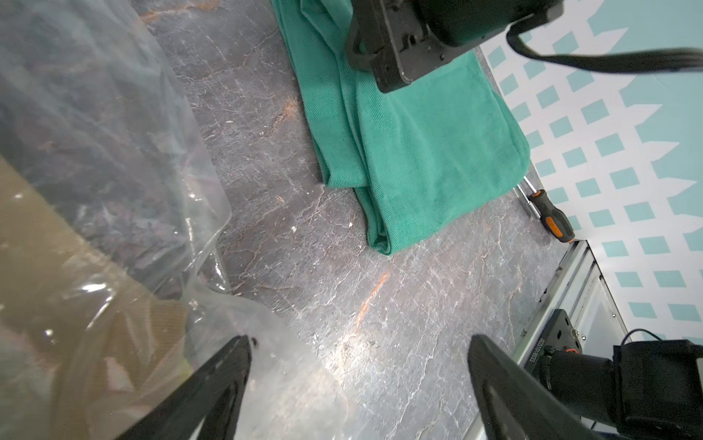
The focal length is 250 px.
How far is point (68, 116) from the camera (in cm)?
14.3
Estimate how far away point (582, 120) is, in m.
0.448
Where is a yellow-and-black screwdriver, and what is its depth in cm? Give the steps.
Pixel: (555, 222)
Edge pixels: (530, 191), (571, 241)
Span in the image = √((571 − 530)² + (241 − 191)²) = 65 px
Actual span ≈ 10.3 cm
Distance = focal length × actual span ÷ span in the image = 250 × 10.3 ÷ 65 = 39.6 cm
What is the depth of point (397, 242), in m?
0.220
